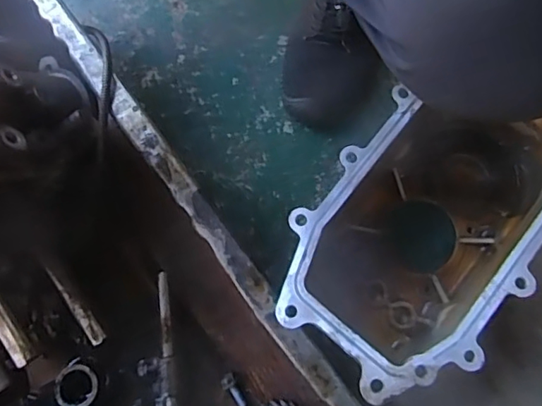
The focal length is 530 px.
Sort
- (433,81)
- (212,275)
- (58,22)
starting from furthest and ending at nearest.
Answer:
1. (212,275)
2. (58,22)
3. (433,81)

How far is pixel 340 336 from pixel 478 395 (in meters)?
0.18

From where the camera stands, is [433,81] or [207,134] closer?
[433,81]

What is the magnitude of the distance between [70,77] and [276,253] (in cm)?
25.6

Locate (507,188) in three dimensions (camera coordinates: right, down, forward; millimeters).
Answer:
(227, -16, 496)

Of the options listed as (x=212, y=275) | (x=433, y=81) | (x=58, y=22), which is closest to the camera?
(x=433, y=81)

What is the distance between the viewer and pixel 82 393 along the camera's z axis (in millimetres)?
514

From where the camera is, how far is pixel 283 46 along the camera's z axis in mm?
556

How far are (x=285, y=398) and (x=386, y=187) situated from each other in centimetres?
22.1

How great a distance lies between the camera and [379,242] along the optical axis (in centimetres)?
51.5

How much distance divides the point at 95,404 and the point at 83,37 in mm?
336

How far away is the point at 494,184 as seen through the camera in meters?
0.50

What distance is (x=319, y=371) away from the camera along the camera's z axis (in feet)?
1.40

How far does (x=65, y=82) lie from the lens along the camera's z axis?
48.1cm

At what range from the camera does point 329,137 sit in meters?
0.55

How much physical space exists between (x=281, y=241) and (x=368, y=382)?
182 mm

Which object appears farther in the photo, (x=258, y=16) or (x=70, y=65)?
(x=258, y=16)

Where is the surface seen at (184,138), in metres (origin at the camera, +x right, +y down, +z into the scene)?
(-0.090, -0.071, 0.557)

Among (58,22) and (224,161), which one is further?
(224,161)

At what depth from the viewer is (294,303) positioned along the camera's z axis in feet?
1.34

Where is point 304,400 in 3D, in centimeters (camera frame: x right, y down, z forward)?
(3.3, 18.2, 51.5)

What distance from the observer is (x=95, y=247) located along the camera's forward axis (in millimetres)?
541

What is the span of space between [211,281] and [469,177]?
27.2 centimetres
